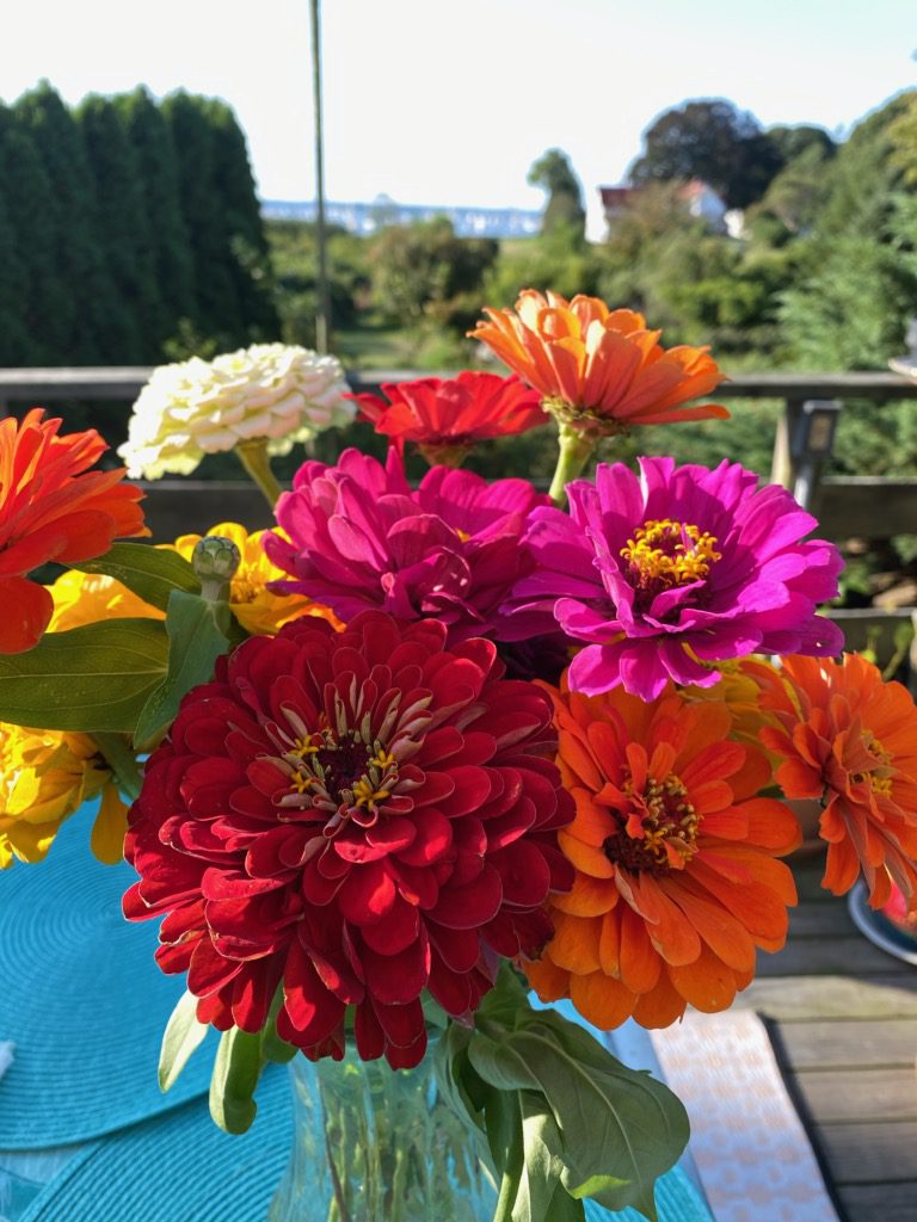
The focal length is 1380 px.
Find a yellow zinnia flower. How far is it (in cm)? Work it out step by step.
Position in the image: (244, 591)
Edge pixels: (53, 598), (326, 608)
Size in pixels = √((326 - 53)² + (608 - 598)²) = 273 px
Actual size ≈ 7.7 cm
Depth = focal length × actual size / size in pixels = 1380 × 7.7 / 273 = 38.9 cm
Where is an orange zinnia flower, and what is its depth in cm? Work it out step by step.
Position in the image: (662, 859)
Edge pixels: (657, 1025), (666, 689)
Size in pixels = √((666 - 657)² + (1025 - 689)²) = 336 px
Actual size ≈ 8.8 cm
Depth = focal length × actual size / size in pixels = 1380 × 8.8 / 336 = 36.1 cm
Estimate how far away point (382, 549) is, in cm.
37.3
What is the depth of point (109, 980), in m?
0.56
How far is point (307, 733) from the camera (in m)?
0.36
